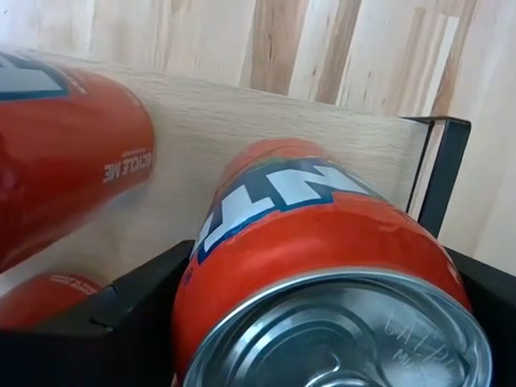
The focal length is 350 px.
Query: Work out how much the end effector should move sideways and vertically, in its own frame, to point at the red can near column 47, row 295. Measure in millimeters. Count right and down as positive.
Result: (-121, 47)
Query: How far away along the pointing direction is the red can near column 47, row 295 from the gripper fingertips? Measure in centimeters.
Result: 4.4
